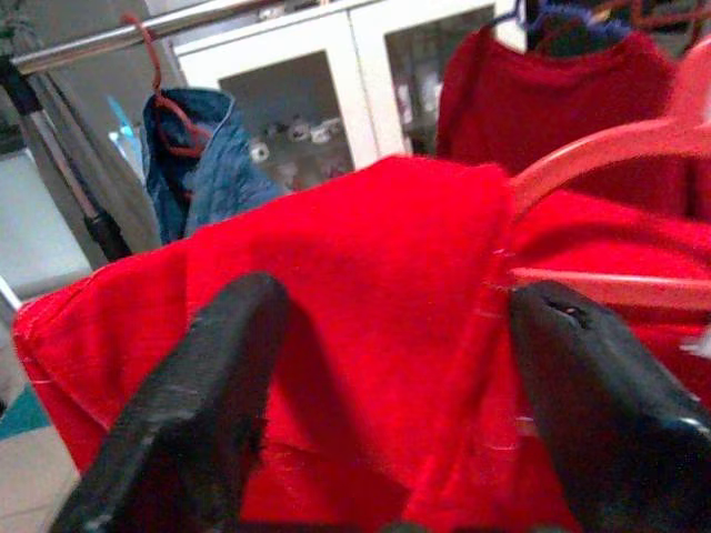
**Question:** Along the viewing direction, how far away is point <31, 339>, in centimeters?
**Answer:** 12.2 cm

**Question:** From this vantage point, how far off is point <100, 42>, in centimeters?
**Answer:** 46.1 cm

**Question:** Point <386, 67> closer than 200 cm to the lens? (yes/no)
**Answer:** yes

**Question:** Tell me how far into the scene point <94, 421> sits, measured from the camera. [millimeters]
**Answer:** 130 mm

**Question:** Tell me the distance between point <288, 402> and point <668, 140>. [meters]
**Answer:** 0.106 m

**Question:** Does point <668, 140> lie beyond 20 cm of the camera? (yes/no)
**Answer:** no

